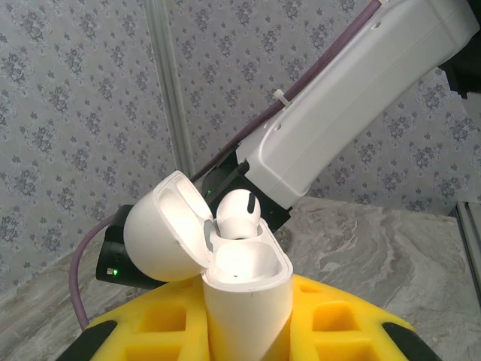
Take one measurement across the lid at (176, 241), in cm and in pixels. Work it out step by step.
Actual size ≈ 2.0 cm
Edges: (144, 197), (198, 272)
Size in the image = √((198 - 144)² + (272 - 197)²) = 92 px
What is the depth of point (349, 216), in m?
0.632
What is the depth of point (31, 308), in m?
0.479
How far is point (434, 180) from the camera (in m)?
0.649
